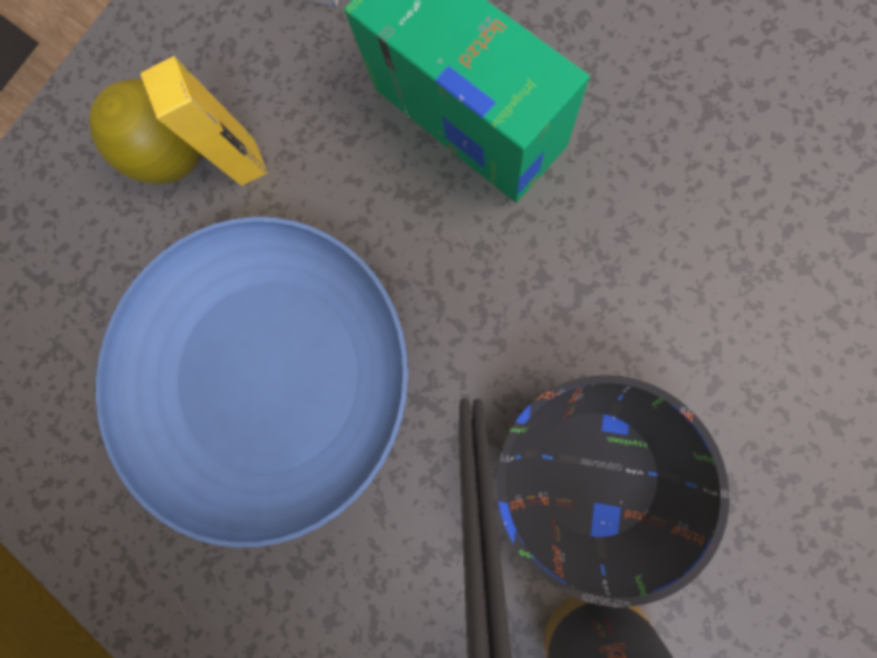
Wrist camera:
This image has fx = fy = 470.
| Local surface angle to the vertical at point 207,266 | 62 degrees |
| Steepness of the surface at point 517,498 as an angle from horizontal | 65 degrees |
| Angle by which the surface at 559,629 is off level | 90 degrees |
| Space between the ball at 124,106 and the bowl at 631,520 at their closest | 25.7 centimetres |
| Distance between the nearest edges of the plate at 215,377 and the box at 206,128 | 3.5 centimetres |
